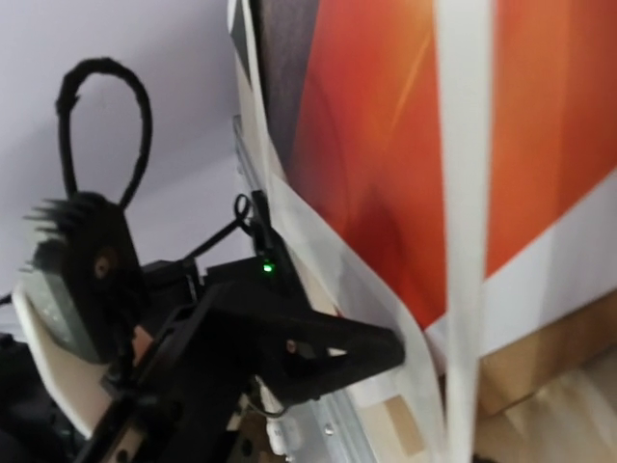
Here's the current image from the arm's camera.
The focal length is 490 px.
<question>How much depth separates the point at column 496, row 357 from the point at column 67, row 37? I need it in centimetres.</question>
<answer>29.0 centimeters more distance.</answer>
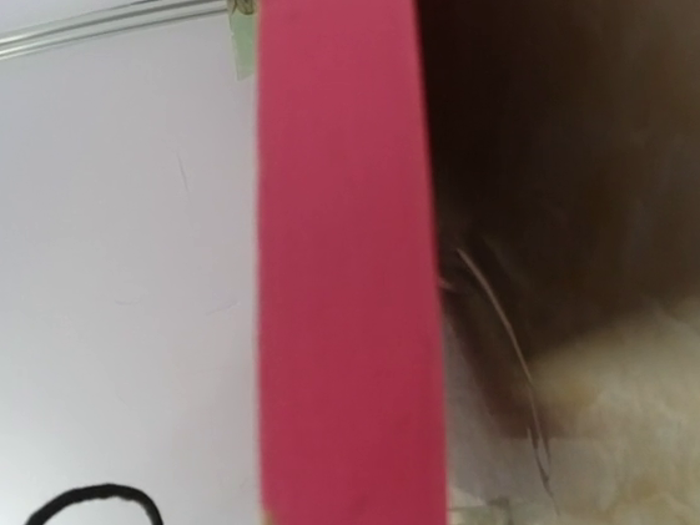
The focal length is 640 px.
<question>How much depth separates the point at column 618, row 353 from the point at column 469, row 485? I need it in centimetres.</question>
<answer>19.7 centimeters more distance.</answer>
